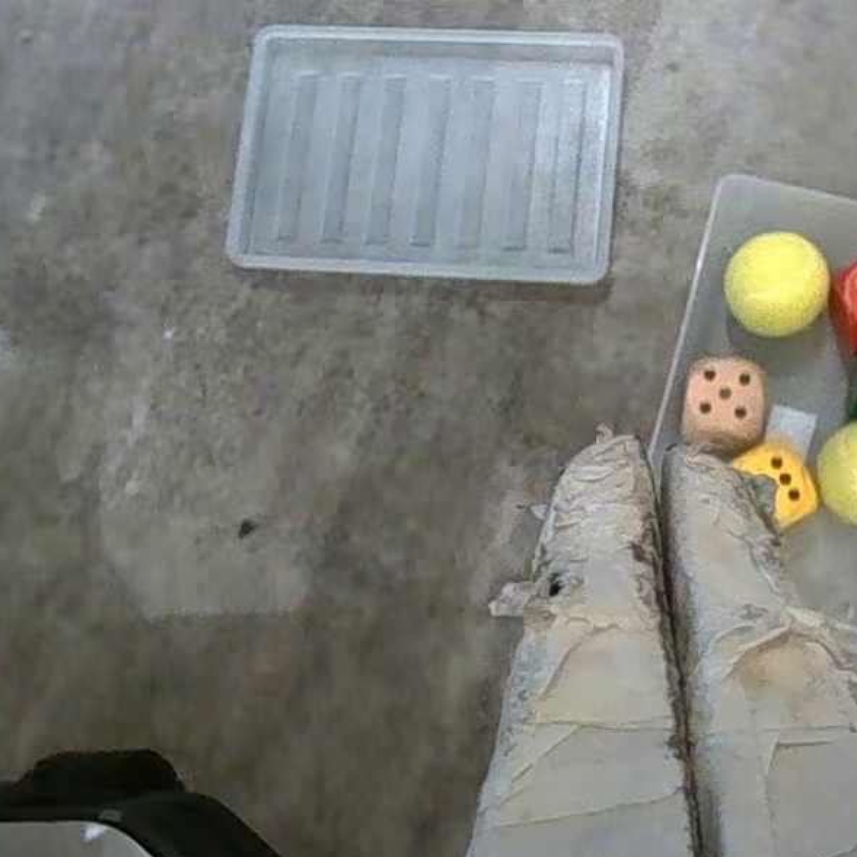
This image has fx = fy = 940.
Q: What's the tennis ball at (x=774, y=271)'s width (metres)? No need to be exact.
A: About 0.06m, judging by the image.
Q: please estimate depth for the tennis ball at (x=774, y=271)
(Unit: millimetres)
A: About 584mm from the camera.
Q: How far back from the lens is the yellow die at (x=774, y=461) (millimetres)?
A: Close to 582mm.
